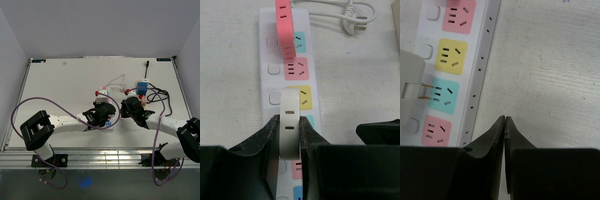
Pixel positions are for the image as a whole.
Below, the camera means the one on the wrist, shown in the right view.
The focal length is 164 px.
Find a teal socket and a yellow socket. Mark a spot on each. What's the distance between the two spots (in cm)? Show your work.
Teal socket: at (442, 97), depth ≈ 17.4 cm
Yellow socket: at (454, 56), depth ≈ 16.9 cm
Offset across the image ≈ 4.5 cm
Depth offset = 17.4 − 16.9 = 0.5 cm
Distance = √(offset across the image² + depth offset²) = √(4.5² + 0.5²) = 4.5 cm
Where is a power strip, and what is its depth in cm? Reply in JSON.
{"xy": [483, 58], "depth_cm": 17.8}
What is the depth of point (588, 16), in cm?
16.4
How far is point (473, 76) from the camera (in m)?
0.167
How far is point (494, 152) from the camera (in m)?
0.071
